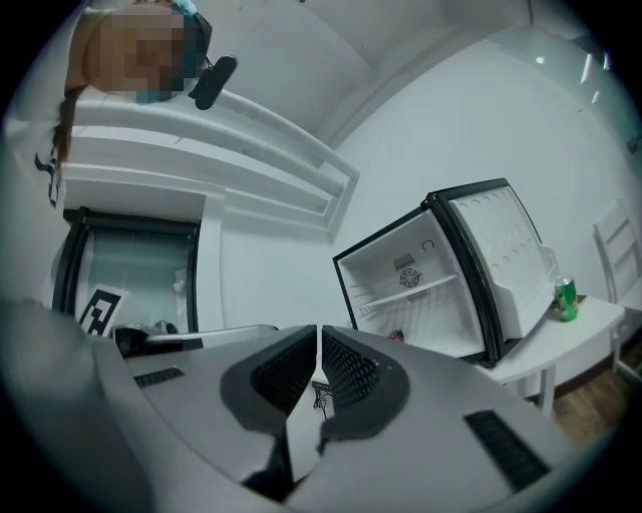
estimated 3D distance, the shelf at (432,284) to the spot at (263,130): 180.2 cm
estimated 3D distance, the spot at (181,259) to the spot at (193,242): 13.2 cm
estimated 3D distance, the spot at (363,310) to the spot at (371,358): 54.8 cm
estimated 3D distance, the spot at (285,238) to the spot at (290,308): 48.9 cm
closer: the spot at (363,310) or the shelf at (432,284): the shelf at (432,284)
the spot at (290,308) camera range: 85.0 cm
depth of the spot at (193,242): 82.1 cm
